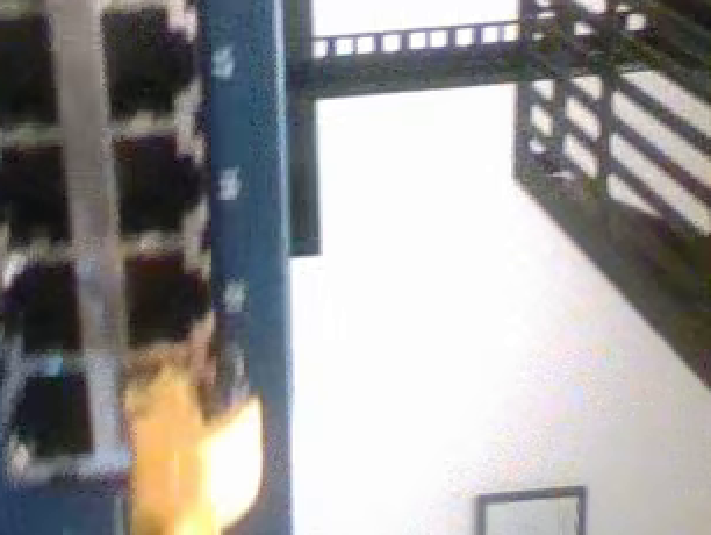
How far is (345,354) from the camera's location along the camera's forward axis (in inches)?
122.68

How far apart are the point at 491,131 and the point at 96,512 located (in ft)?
9.08

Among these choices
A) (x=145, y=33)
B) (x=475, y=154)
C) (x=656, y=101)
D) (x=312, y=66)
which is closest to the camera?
(x=145, y=33)

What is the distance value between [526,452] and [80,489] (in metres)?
3.26

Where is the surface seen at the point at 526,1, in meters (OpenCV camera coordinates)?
(0.068, -0.106, 0.580)

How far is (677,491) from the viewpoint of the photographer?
137.89 inches

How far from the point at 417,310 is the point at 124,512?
2921 millimetres

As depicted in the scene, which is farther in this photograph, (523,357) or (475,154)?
(523,357)

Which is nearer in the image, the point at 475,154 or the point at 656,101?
the point at 656,101

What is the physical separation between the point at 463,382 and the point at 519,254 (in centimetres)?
34.2

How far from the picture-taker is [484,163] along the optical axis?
2942 millimetres

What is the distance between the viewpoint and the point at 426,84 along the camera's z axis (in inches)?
34.16

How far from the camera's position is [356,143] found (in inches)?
113.07

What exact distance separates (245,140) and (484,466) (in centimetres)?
326.8

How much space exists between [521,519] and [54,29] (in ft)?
11.56

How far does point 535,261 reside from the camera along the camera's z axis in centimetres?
307.2

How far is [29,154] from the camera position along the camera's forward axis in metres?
0.15

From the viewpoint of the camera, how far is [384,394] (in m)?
3.20

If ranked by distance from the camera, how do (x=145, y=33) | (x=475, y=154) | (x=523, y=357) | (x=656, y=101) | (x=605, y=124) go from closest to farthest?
(x=145, y=33), (x=656, y=101), (x=605, y=124), (x=475, y=154), (x=523, y=357)

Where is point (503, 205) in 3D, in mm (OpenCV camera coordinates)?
(305, -128, 2992)

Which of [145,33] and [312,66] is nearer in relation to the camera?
[145,33]

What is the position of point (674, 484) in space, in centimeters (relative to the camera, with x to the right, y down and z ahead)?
(76.3, 52.4, 348.8)

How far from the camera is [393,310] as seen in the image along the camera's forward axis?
3078 millimetres
